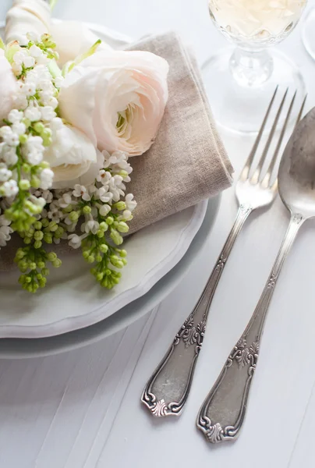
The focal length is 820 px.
### Judging by the image, how wide do you think the glass base @ 247,93 is in millimetres?
68

### Does the white lilac cluster @ 83,225 fit in 90mm of space side to side? Return a boolean.
True

### Could you tell me the width of the pink ranunculus flower @ 117,99 in millimetres?
57

